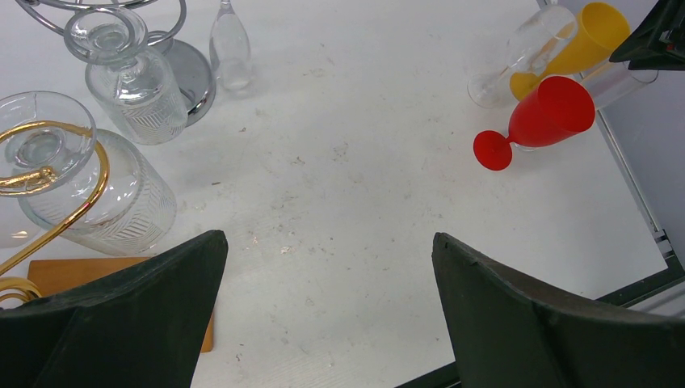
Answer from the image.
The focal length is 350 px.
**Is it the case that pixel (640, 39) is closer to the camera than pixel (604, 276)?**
Yes

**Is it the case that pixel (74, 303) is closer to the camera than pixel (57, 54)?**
Yes

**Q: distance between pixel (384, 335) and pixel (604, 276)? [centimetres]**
Close to 40.3 cm.

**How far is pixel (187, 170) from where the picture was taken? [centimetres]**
50.1 cm, roughly.

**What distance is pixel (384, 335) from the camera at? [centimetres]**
Roughly 49.5 cm from the viewpoint.

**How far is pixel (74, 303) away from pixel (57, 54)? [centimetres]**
Around 60.9 cm, point to point.

